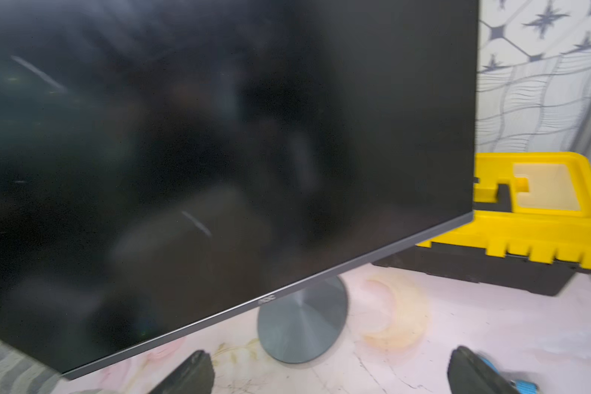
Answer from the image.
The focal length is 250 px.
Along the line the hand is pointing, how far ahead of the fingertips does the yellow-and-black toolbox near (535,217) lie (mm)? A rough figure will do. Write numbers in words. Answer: two hundred forty-four millimetres
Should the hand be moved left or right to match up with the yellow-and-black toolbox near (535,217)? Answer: right
